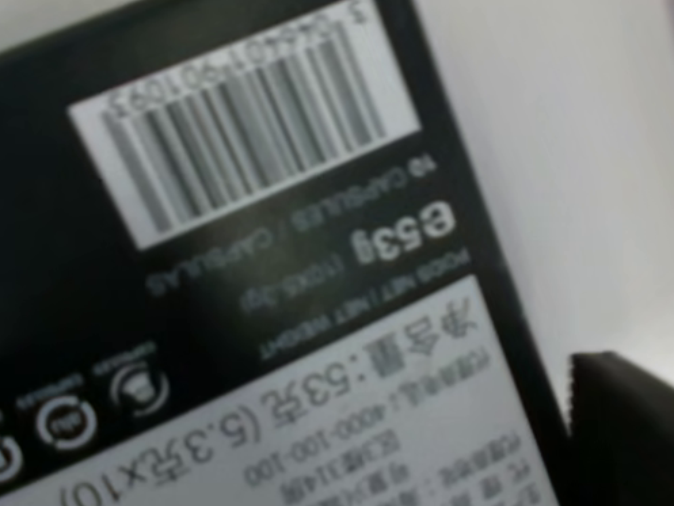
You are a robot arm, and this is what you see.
nearest to cam (the point at x=591, y=334|the point at x=195, y=476) - the point at x=195, y=476
camera-to-point at x=650, y=80 distance - 0.081 meters
spatial distance the point at x=301, y=471 to the point at x=650, y=80 - 0.051 meters
viewer distance to the point at x=636, y=346 - 0.086 meters
depth at the point at x=361, y=262 - 0.064 meters
